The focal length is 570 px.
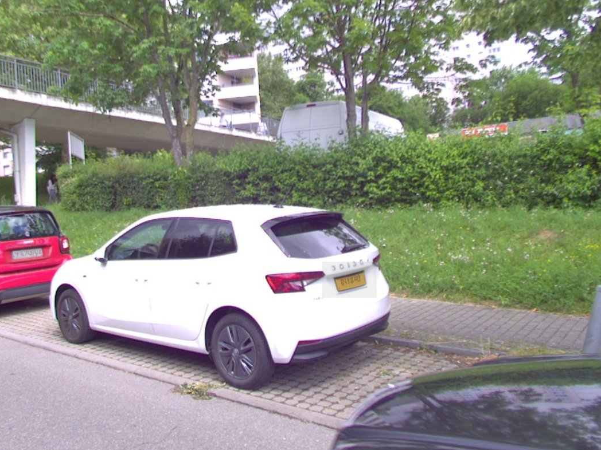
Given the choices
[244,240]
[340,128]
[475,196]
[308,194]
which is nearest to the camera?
[244,240]

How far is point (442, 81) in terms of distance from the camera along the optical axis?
42.5 ft

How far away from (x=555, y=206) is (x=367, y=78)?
458 centimetres

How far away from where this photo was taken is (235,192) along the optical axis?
13707 millimetres

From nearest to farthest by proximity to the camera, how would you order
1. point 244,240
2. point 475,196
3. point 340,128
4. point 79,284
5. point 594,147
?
1. point 244,240
2. point 79,284
3. point 594,147
4. point 475,196
5. point 340,128

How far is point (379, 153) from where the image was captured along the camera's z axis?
11.7 meters

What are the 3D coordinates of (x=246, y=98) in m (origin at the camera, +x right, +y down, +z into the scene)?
(-5.63, -12.66, 58.16)

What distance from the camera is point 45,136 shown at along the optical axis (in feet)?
82.5

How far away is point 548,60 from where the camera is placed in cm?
1151

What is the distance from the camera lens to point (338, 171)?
12283mm

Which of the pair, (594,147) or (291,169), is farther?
(291,169)

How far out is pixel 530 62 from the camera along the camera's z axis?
11.7m

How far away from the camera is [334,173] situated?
12.2m

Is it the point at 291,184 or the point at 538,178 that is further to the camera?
the point at 291,184

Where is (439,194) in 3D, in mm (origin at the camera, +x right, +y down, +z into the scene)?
(2622, -575, 11296)

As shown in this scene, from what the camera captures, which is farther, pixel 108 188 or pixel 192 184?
pixel 108 188

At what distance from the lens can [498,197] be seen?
35.0 ft

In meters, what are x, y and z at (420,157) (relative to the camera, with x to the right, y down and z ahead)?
(2.28, -1.28, 11.38)

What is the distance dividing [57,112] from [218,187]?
38.2 feet

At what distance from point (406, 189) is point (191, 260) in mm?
7316

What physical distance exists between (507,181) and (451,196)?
1.00m

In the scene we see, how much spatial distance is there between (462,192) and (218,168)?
5.74m

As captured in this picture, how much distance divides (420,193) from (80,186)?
10121mm
